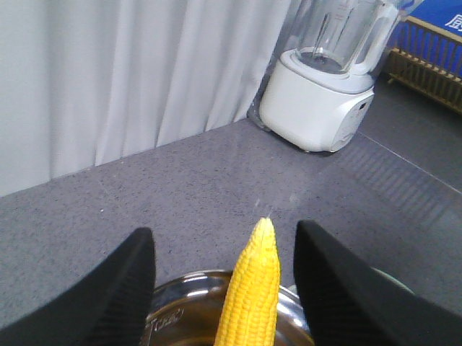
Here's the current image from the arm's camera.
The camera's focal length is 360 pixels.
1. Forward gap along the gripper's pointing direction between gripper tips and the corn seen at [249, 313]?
about 11.0 cm
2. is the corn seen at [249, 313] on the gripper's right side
yes
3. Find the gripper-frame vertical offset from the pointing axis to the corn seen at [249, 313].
13.9 cm down
